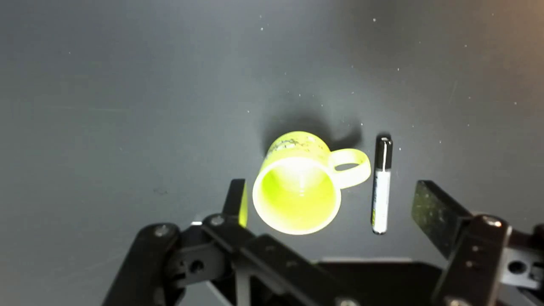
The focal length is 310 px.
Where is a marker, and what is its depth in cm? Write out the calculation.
Pixel: (381, 196)
Edge pixels: (378, 234), (384, 133)
Apparent size = sqrt((384 - 378)^2 + (234 - 133)^2) = 101 px
Physical size ≈ 13.1 cm
Distance = focal length * physical size / apparent size = 310 * 13.1 / 101 = 40.2 cm
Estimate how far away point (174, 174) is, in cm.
42.0
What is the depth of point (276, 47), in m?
0.35
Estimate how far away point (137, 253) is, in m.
0.10
